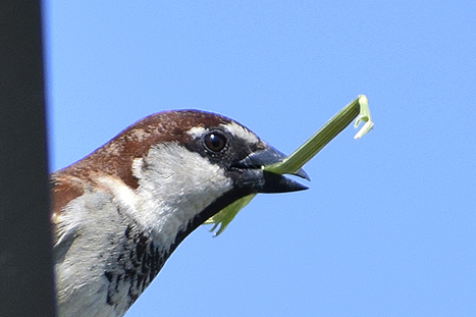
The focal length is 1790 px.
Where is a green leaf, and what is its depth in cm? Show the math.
Location: (304, 154)
Edge pixels: (210, 227), (367, 103)
Span in the image = √((367 − 210)² + (227 − 103)²) = 200 px
Actual span ≈ 3.9 cm
Depth = focal length × actual span ÷ span in the image = 1790 × 3.9 ÷ 200 = 34.9 cm
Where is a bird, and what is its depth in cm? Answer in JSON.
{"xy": [142, 219], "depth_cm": 37.0}
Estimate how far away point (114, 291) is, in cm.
35.5
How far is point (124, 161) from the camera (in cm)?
38.4
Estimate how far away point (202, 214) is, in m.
0.392
